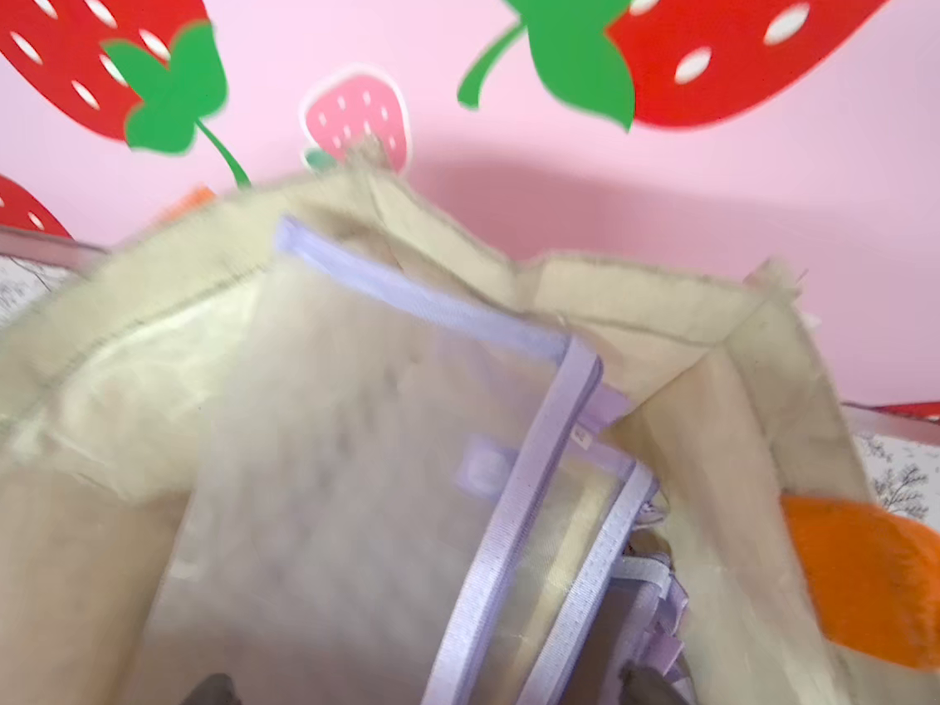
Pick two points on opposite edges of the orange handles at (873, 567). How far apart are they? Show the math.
Real span ≈ 3.8 cm
Edge pixels: (846, 647), (892, 514)
Apparent span = √((892 - 846)² + (647 - 514)²) = 141 px
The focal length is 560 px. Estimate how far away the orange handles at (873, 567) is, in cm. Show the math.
Depth = focal length · real span / apparent span = 560 · 3.8 / 141 = 15.1 cm
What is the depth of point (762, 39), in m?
0.238
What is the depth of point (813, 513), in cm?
15.5
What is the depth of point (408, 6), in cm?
26.5
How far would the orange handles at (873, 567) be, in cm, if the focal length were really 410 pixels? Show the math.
Depth = focal length · real span / apparent span = 410 · 3.8 / 141 = 11.0 cm
